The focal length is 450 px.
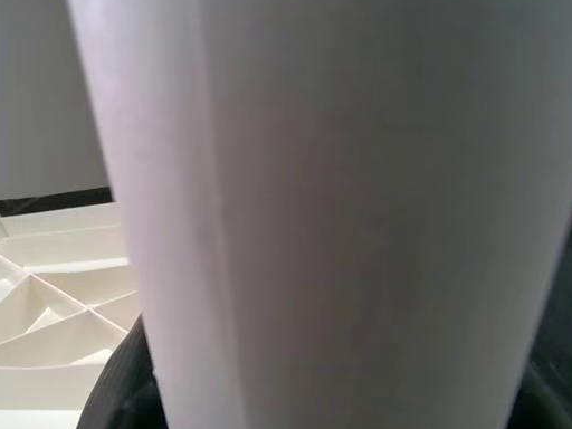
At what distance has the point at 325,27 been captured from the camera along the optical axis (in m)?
0.041

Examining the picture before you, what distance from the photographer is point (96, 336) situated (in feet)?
0.919

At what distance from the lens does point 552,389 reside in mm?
62

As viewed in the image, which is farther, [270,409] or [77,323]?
[77,323]

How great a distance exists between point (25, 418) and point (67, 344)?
0.049m

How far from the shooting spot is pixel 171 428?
0.063 m

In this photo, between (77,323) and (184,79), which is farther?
(77,323)

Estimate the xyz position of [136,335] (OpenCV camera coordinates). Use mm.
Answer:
(-24, 20, 72)

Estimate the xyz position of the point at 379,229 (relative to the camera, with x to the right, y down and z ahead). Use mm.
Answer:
(10, 2, 46)

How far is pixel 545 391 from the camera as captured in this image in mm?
62

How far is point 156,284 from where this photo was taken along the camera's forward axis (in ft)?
0.183

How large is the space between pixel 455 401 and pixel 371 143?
36mm

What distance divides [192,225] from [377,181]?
2.0 cm

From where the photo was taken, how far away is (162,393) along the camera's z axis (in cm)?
6.2

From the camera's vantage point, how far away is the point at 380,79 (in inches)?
1.67

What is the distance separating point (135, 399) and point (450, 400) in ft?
0.140

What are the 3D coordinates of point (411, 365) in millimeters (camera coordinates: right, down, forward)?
(15, 18, 53)

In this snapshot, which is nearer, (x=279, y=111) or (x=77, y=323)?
(x=279, y=111)

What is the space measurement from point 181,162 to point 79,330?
0.273 metres

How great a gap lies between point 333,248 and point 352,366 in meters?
0.016

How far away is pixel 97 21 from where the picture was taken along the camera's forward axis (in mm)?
48
